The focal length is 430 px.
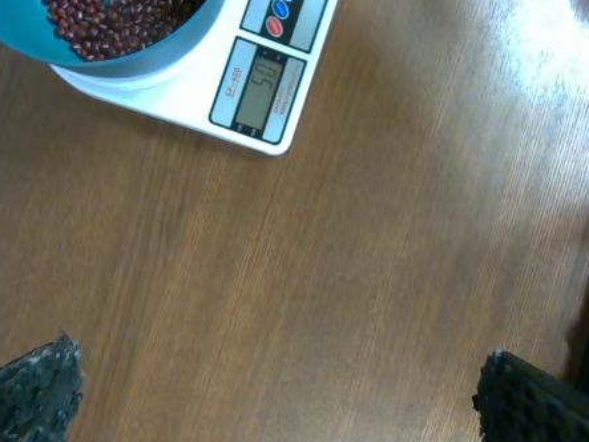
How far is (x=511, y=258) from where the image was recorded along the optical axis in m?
0.33

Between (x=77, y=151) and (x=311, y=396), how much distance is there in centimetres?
26.1

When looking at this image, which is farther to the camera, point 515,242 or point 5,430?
point 515,242

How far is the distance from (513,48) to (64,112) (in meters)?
0.36

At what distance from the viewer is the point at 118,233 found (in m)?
0.33

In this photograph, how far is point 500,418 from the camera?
0.304 ft

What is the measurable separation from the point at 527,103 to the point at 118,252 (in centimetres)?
33.8

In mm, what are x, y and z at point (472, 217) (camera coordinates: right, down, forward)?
(136, -3, 332)

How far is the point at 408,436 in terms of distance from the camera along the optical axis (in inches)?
12.66

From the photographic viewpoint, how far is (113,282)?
328 mm

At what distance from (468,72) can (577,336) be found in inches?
8.58

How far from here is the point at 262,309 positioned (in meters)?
0.33

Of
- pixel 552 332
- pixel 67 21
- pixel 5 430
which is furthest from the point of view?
pixel 552 332

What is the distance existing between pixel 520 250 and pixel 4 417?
34.2cm

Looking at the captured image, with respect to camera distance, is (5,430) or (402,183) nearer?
(5,430)

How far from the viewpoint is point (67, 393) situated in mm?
90

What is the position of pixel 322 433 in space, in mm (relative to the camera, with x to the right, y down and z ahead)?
(21, 158, 321)

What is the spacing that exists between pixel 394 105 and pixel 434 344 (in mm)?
185

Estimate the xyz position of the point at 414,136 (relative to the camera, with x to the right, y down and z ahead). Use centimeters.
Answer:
(9.3, -6.6, 33.6)

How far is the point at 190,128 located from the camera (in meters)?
0.32

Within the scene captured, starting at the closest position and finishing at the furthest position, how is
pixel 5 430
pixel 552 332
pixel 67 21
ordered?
pixel 5 430 → pixel 67 21 → pixel 552 332

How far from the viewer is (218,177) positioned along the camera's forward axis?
0.33 metres
